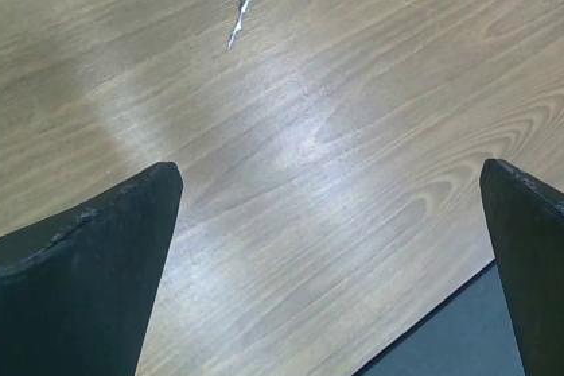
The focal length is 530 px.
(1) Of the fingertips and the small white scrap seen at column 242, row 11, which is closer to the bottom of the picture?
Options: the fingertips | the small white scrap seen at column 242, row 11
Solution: the fingertips
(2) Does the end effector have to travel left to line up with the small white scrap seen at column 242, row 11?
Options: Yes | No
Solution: Yes
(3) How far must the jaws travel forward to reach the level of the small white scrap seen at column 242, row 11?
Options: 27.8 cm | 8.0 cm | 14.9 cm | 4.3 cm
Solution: 14.9 cm
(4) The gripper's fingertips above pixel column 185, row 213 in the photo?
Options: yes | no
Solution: yes
